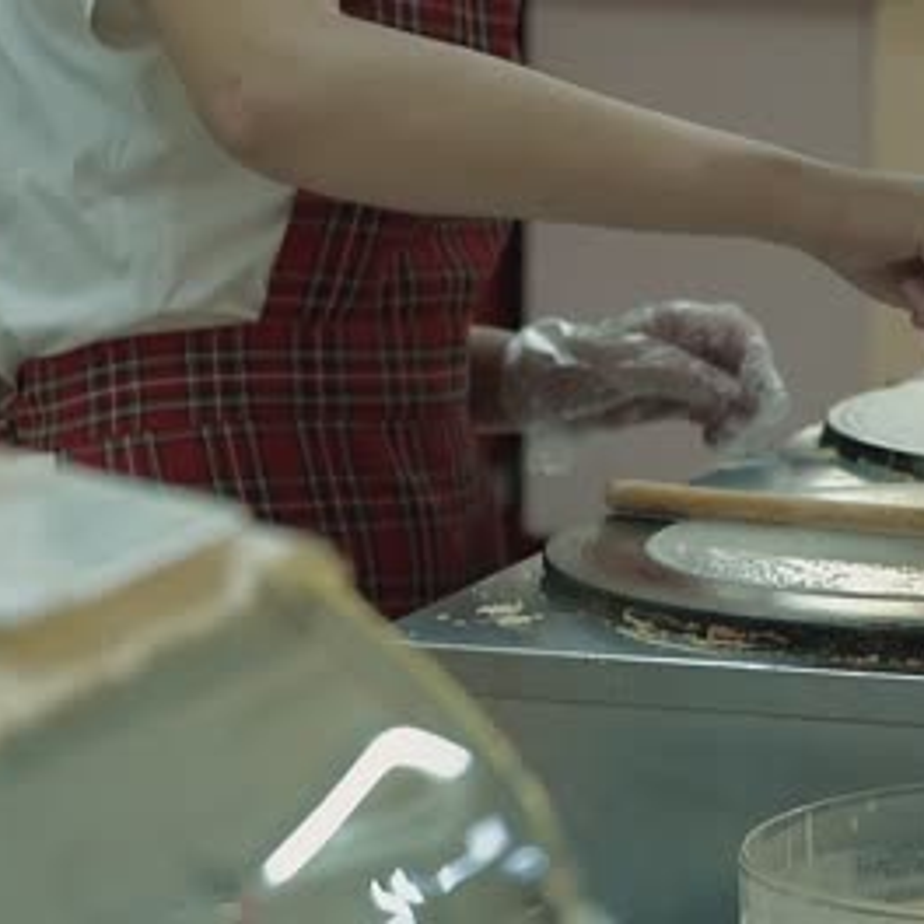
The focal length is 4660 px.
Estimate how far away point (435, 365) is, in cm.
256.9
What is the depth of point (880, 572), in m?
2.17
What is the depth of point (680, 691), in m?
2.06
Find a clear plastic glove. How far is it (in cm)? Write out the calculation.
Position in the image: (645, 376)
Edges: (505, 376), (778, 376)
Apparent span = 778 - 505 = 273 px
Actual span ~ 15.8 cm
Depth = focal length * actual span / apparent span = 4660 * 15.8 / 273 = 269.7 cm
